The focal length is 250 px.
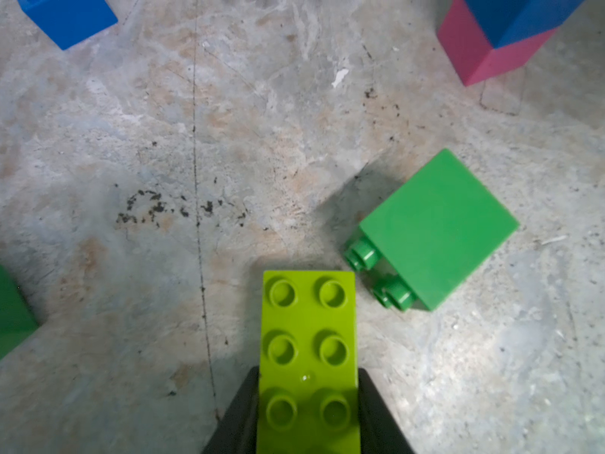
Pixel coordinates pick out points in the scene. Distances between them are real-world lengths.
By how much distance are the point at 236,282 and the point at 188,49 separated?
0.367ft

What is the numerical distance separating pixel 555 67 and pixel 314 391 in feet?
0.573

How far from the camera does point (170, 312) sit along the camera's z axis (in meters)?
0.103

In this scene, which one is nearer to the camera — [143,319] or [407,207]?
[407,207]

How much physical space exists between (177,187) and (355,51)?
105mm

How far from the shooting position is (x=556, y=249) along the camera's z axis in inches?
4.10

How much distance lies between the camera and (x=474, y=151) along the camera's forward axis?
11.4 centimetres

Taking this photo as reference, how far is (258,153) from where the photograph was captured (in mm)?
117

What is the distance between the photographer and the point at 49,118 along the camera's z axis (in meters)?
0.123

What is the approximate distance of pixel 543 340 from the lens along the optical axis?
0.097m

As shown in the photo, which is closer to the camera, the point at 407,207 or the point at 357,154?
the point at 407,207

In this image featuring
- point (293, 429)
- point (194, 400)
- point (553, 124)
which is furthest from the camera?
point (553, 124)

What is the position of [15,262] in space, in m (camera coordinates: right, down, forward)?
(-0.122, 0.014, 0.109)

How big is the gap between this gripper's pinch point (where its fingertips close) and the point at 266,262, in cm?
4.3

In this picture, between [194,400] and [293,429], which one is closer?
[293,429]

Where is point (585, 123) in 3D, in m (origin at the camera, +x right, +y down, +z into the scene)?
(0.130, -0.045, 0.116)

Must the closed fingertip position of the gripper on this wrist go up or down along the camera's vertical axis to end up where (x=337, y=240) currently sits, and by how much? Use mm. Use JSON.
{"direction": "up", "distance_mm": 47}

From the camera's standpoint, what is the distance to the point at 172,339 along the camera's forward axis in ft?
0.331

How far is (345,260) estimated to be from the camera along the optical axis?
10.5cm

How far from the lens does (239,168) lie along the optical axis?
11.5 cm

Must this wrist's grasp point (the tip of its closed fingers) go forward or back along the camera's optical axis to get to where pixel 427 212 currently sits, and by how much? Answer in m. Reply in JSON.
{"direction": "back", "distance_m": 0.017}

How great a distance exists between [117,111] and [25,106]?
0.046m

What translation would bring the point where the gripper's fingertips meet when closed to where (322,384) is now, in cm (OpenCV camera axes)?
(0.5, -0.6, -1.6)

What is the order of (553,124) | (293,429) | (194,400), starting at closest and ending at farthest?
(293,429)
(194,400)
(553,124)

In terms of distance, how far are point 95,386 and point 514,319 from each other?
0.165m

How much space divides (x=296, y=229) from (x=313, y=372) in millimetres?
51

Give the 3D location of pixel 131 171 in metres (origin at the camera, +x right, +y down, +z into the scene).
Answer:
(-0.077, -0.023, 0.116)
